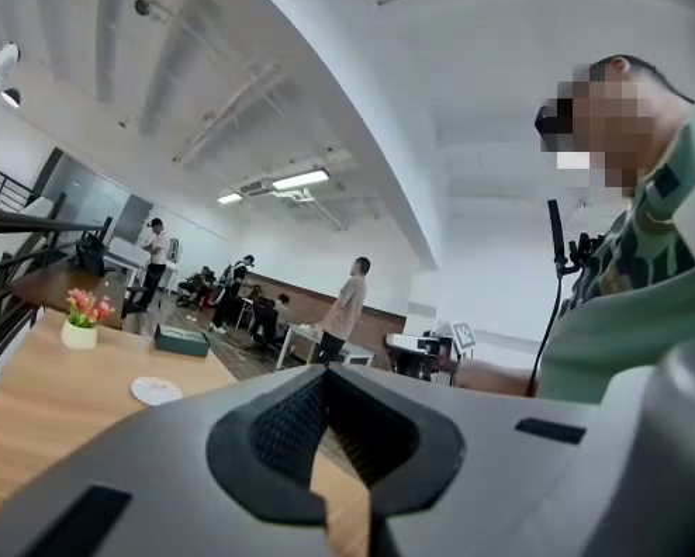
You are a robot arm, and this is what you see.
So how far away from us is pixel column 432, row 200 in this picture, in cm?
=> around 219.7 cm
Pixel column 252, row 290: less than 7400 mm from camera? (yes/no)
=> yes
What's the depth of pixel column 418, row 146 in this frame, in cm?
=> around 170.2 cm
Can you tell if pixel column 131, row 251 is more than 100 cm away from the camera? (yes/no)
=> yes
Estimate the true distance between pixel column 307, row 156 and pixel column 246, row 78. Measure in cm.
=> around 153.1 cm
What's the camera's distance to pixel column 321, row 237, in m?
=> around 4.447 m
